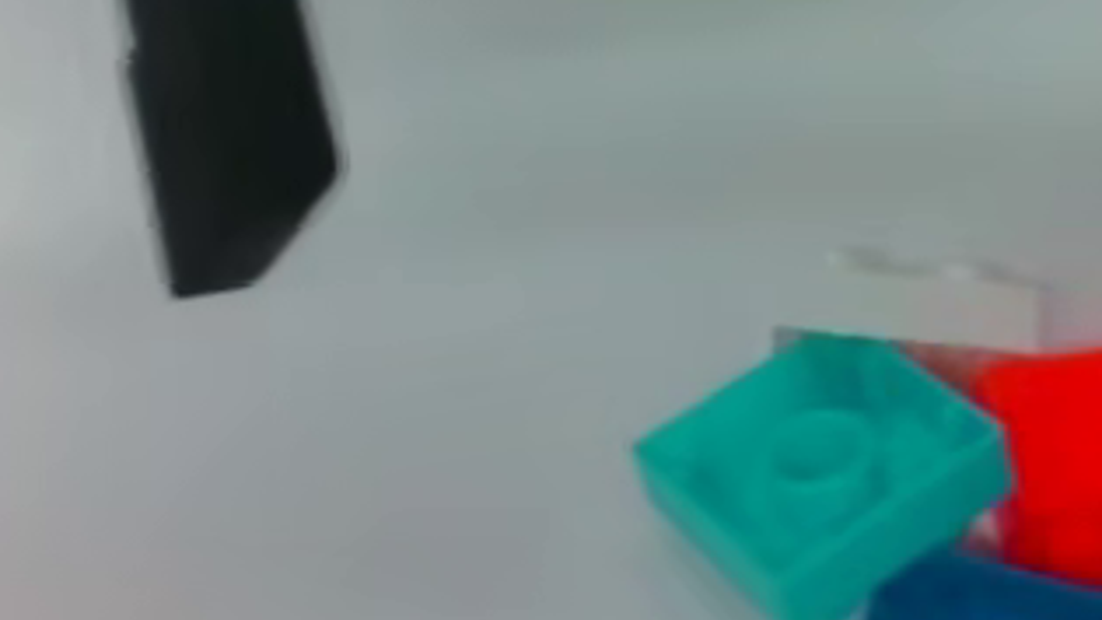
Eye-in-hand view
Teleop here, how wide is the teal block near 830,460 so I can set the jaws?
Best guess: 34 millimeters.
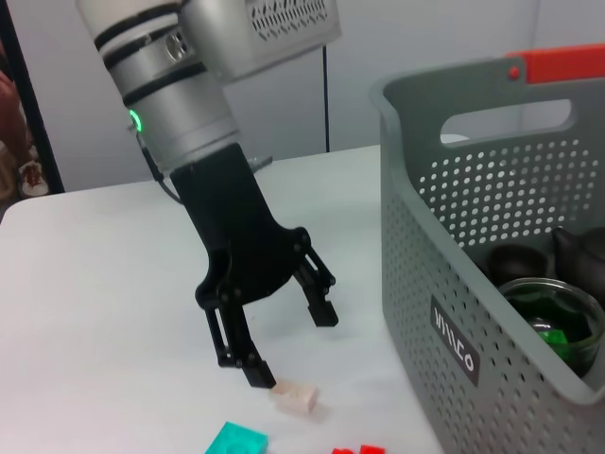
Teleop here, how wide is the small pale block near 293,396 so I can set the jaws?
Best guess: 20 millimeters.
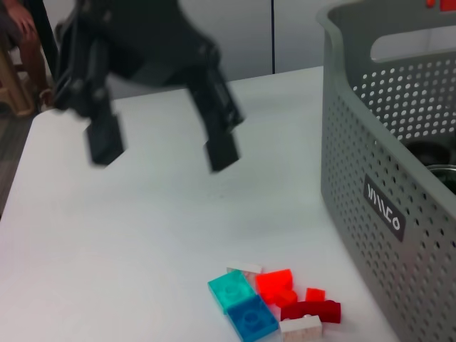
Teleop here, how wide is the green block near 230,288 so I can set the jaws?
Best guess: 31 millimeters.
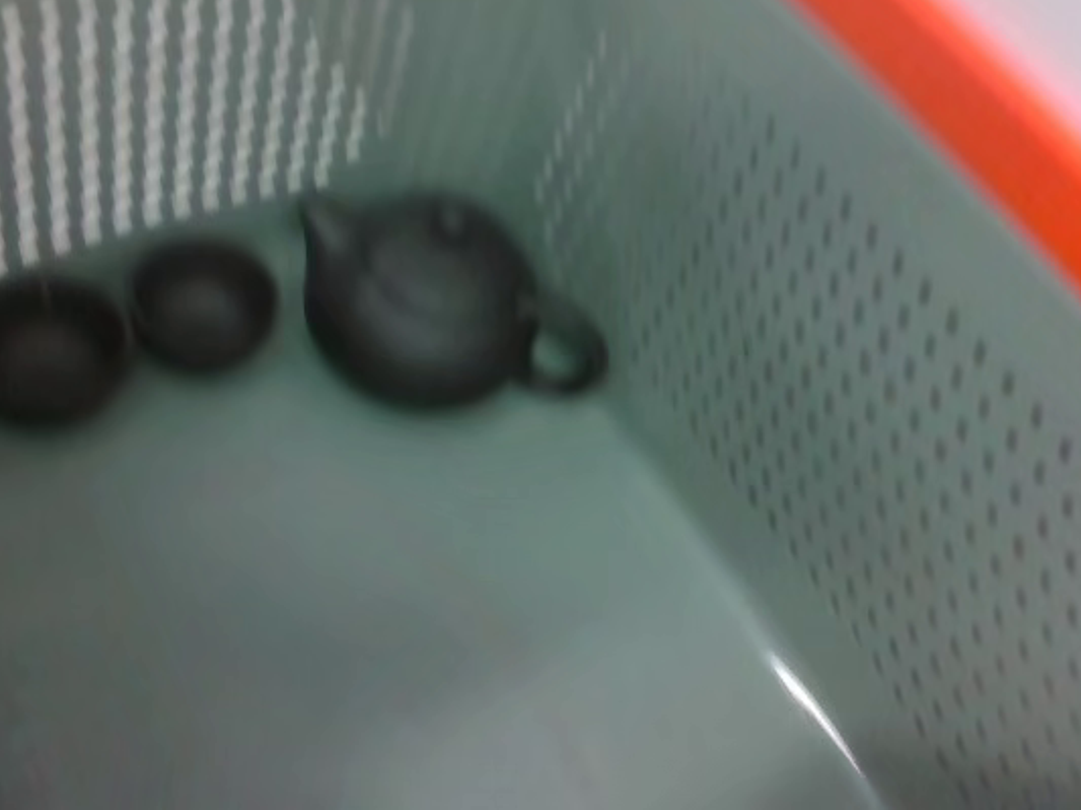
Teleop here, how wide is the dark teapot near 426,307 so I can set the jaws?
Best guess: 86 millimeters.
